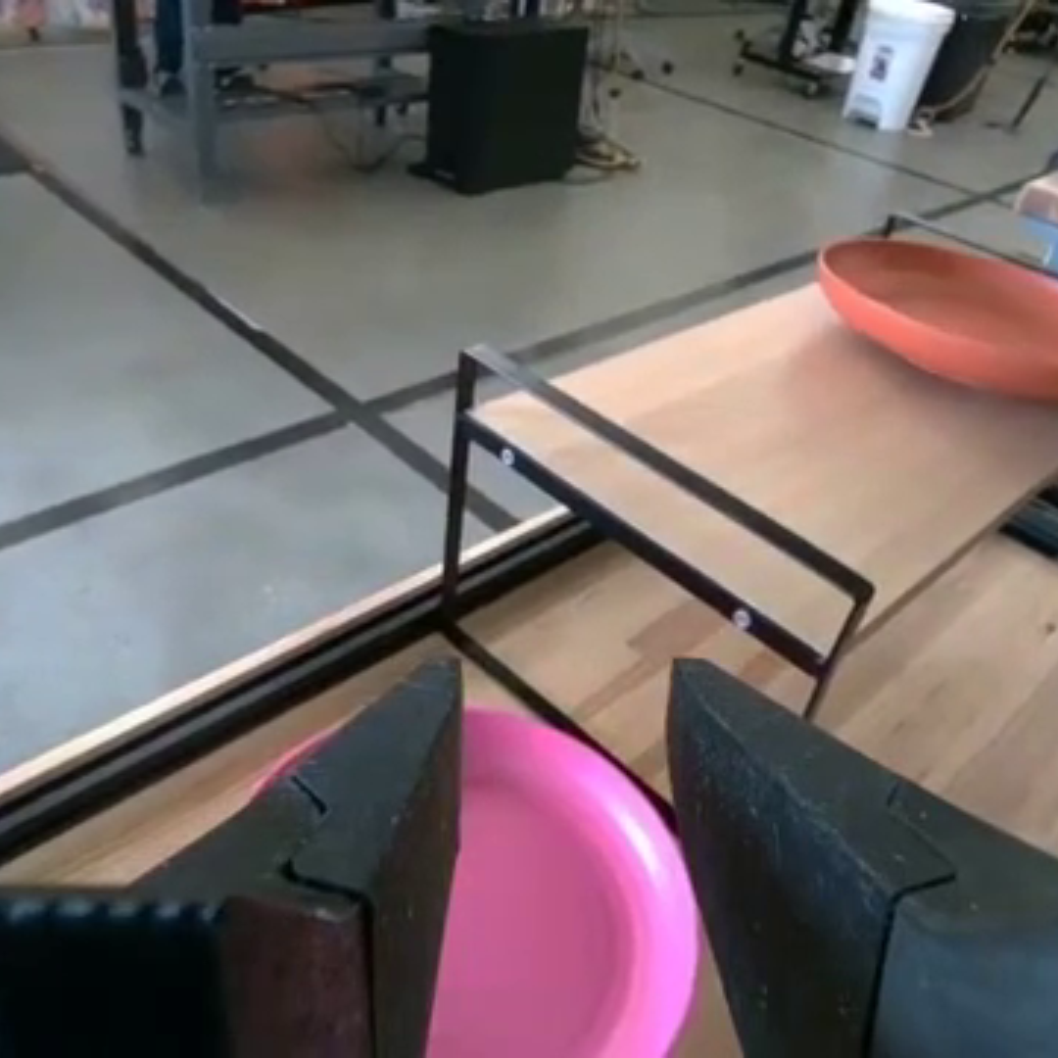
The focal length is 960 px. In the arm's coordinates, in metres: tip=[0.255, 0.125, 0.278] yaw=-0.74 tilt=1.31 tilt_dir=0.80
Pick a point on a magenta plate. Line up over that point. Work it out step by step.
Magenta plate: pixel (571, 880)
Going straight down, the gripper lands: below the picture
Gap right in the picture ≈ 0.058 m
Gap up in the picture ≈ 0.181 m
Picture right, in the arm's axes = (cos(yaw), sin(yaw)) = (cos(-0.74), sin(-0.74)) = (0.738, -0.674)
Picture up, in the arm's axes = (-sin(yaw), cos(yaw)) = (0.674, 0.738)
Move = gap right × picture right + gap up × picture up = 0.058 × (0.738, -0.674) + 0.181 × (0.674, 0.738) = (0.165, 0.094) m
New position = tip + move = (0.255, 0.125) + (0.165, 0.094) = (0.420, 0.219) m
Length of the move = √(0.165² + 0.094²) = 0.190 m
Lined up before moving (within 0.02 m)? 0.190 ≥ 0.02, so no
